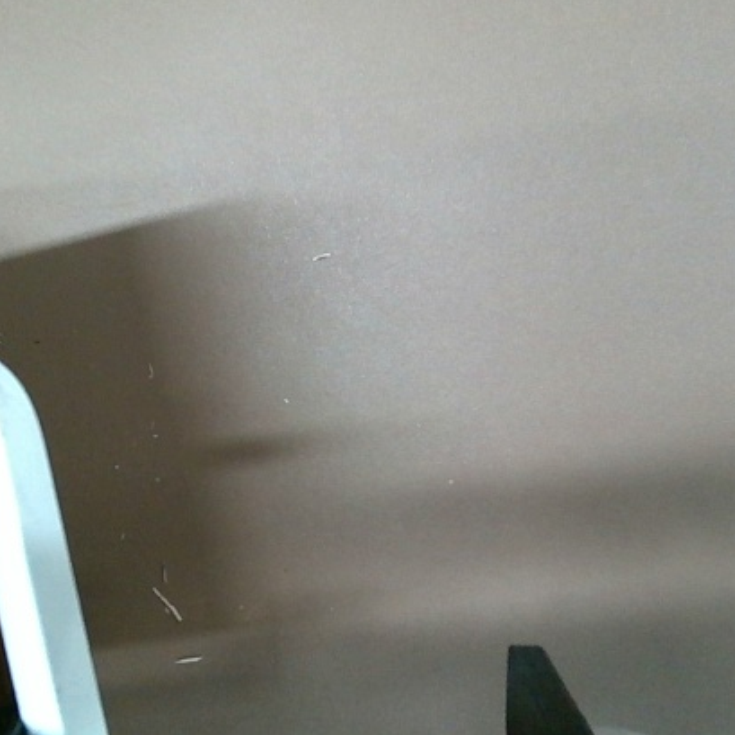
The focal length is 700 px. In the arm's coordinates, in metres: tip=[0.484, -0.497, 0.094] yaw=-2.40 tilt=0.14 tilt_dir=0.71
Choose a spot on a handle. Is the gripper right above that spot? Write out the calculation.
Handle: at (18, 552)
Where the gripper would land: (358, 540)
Error right in the image ~ -0.034 m
Error up in the image ~ 0.042 m
Image right, in the arm's axes = (cos(yaw), sin(yaw)) = (cos(-2.40), sin(-2.40)) = (-0.737, -0.675)
Image up, in the arm's axes = (-sin(yaw), cos(yaw)) = (0.675, -0.737)
Move = error right * image right + error up * image up = -0.034 * (-0.737, -0.675) + 0.042 * (0.675, -0.737) = (0.053, -0.008) m
Target = tip + move = (0.484, -0.497) + (0.053, -0.008) = (0.537, -0.505) m
Distance to move = sqrt(0.053**2 + (-0.008)**2) = 0.054 m
Lined up (within 0.02 m)? 0.054 >= 0.02, so no
